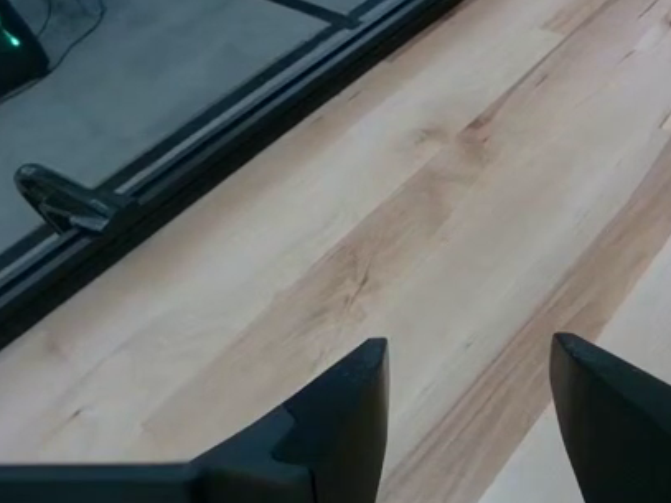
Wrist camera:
Subtracting the depth of the surface at [497, 266] from that of the surface at [317, 94] gives 114 millimeters.
Between the surface at [223, 340] and the surface at [12, 23], the one closer to the camera is the surface at [223, 340].
In the comparison between the surface at [487, 53] and the surface at [630, 337], the closer to the camera is the surface at [630, 337].
